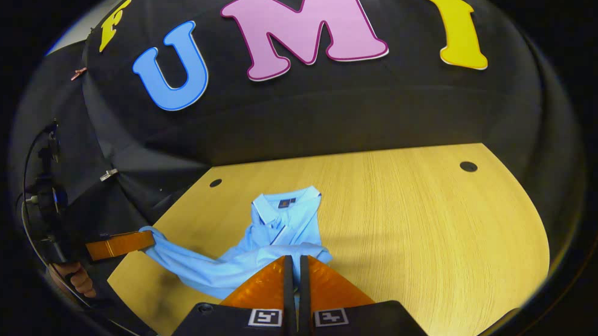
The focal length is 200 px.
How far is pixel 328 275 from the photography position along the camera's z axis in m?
0.102

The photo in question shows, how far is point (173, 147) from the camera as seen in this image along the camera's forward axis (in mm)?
668

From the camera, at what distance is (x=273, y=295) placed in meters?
0.081

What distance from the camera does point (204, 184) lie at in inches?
26.38

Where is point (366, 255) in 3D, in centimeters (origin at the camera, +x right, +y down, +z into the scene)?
(10.9, 15.8, 26.8)

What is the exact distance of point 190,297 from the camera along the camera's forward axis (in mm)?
243

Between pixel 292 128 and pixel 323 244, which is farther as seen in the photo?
pixel 292 128

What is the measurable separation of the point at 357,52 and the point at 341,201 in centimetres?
39.5

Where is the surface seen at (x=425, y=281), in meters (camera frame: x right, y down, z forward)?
(0.183, 0.180, 0.185)

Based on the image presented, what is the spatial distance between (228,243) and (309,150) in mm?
392

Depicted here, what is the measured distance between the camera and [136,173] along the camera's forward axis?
66.9 centimetres

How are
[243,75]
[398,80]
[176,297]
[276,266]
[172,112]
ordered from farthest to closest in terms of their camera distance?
[172,112] > [243,75] > [398,80] > [176,297] > [276,266]

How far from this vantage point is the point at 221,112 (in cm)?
54.5

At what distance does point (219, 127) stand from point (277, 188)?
305mm

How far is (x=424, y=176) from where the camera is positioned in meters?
0.394

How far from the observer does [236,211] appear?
0.474 metres

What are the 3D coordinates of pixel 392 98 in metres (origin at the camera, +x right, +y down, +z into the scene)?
(0.240, -0.205, 0.430)

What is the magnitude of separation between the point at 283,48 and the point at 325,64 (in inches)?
4.41

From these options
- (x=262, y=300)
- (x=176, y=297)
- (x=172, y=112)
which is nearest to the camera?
(x=262, y=300)

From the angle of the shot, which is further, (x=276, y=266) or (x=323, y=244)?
(x=323, y=244)

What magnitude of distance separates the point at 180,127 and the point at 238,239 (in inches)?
19.74

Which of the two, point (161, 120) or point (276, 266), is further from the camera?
point (161, 120)

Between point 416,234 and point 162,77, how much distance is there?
31.80 inches
